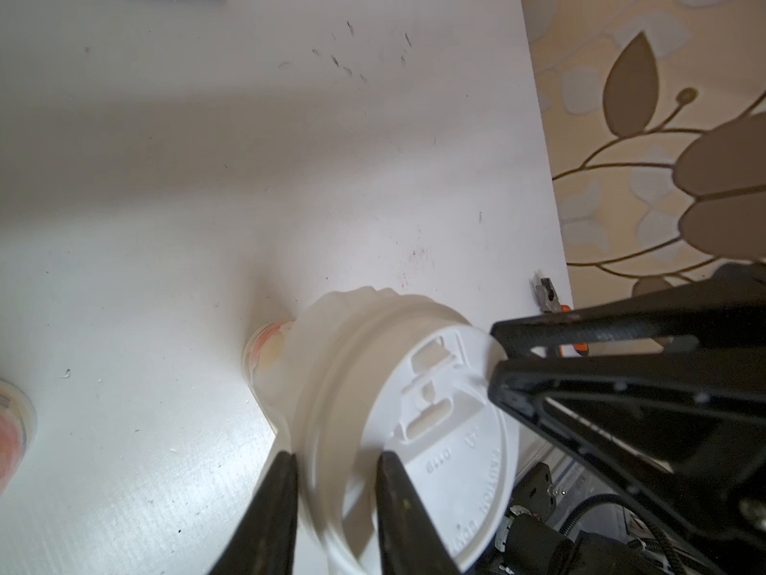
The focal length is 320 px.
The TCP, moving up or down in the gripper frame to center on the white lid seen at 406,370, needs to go 2.4 cm up.
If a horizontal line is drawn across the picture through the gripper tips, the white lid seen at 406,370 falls above it.
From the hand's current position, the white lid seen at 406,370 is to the right.
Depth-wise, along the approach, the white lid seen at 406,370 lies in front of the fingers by 1.2 cm.
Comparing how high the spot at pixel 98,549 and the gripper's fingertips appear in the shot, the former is lower.
